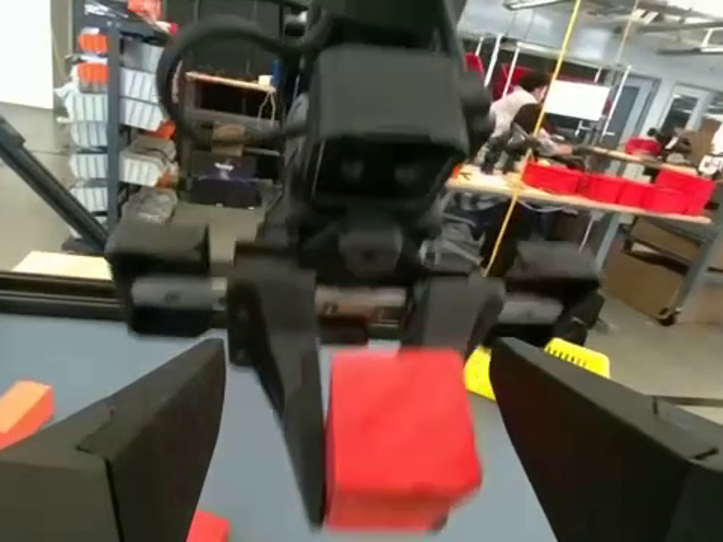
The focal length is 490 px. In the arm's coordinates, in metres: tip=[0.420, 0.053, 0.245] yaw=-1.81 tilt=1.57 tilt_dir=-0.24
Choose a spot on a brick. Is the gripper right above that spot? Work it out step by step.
Brick: pixel (401, 434)
Spot straight below the gripper: (357, 356)
Gap right in the image ≈ 0.010 m
Gap up in the image ≈ -0.014 m
Image right, in the arm's axes = (cos(yaw), sin(yaw)) = (cos(-1.81), sin(-1.81)) = (-0.237, -0.972)
Image up, in the arm's axes = (-sin(yaw), cos(yaw)) = (0.972, -0.237)
Move = gap right × image right + gap up × image up = 0.010 × (-0.237, -0.972) + (-0.014) × (0.972, -0.237) = (-0.016, -0.006) m
Target = tip + move = (0.420, 0.053) + (-0.016, -0.006) = (0.404, 0.047) m
Distance to move = √((-0.016)² + (-0.006)²) = 0.017 m
Lined up (within 0.02 m)? 0.017 < 0.02, so yes
